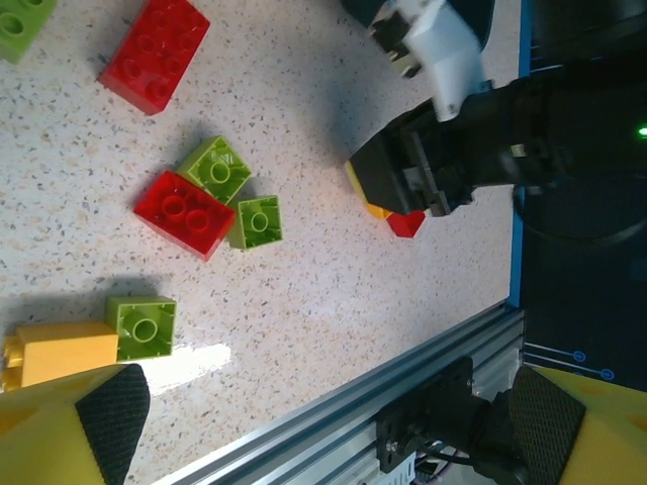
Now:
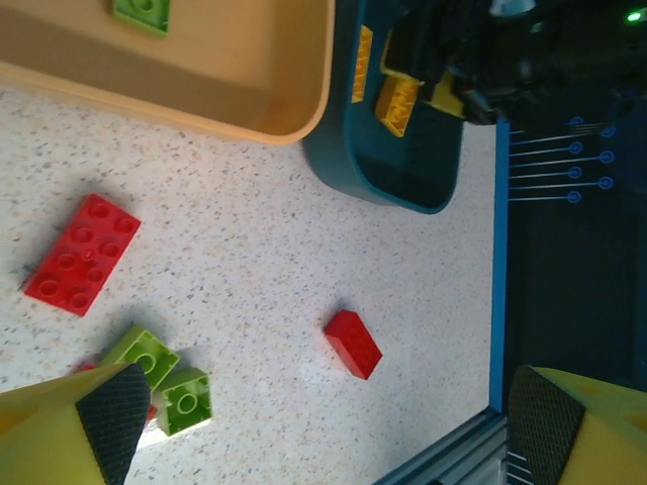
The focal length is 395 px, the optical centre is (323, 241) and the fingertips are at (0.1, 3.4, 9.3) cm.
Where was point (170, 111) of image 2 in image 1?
out of view
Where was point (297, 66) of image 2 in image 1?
out of view
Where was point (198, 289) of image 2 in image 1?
[259, 118]
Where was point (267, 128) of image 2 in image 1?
out of view
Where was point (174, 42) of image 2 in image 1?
out of view
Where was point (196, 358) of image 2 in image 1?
[259, 189]
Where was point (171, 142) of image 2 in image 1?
out of view
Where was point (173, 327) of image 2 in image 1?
[238, 153]
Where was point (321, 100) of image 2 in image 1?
out of view
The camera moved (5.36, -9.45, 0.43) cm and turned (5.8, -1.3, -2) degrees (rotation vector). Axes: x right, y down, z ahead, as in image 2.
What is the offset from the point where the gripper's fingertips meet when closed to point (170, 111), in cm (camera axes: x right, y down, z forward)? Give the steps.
Same point in image 1: out of view, so can't triangulate
Estimated depth ≈ 20.0 cm
Right of the camera = (x - centre x) * depth / focal length = (170 - 323) * 20.0 / 395 = -7.7 cm
Down from the camera = (y - centre y) * depth / focal length = (111 - 241) * 20.0 / 395 = -6.6 cm
From the fingertips = (right, down, depth) - fingertips = (-7.7, -6.6, 20.0) - (0.1, 3.4, 9.3) = (-7.8, -10.0, 10.7) cm
Between the fingers? no
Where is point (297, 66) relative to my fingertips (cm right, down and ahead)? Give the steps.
Same point in image 1: out of view, so can't triangulate
Estimated depth ≈ 28.6 cm
Right of the camera = (x - centre x) * depth / focal length = (297 - 323) * 28.6 / 395 = -1.9 cm
Down from the camera = (y - centre y) * depth / focal length = (66 - 241) * 28.6 / 395 = -12.7 cm
From the fingertips = (right, down, depth) - fingertips = (-1.9, -12.7, 28.6) - (0.1, 3.4, 9.3) = (-2.0, -16.1, 19.3) cm
Between the fingers? no
